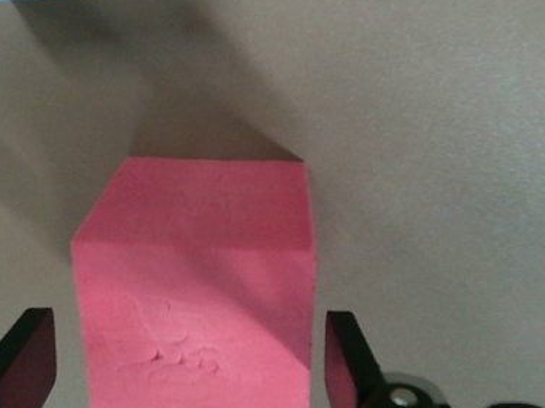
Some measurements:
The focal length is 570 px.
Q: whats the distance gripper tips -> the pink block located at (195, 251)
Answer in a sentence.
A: The distance separating the pink block located at (195, 251) from the fingertips is 0.041 meters.
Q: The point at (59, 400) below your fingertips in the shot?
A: Yes.
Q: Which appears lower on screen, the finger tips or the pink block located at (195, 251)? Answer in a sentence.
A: The finger tips are lower in the photo.
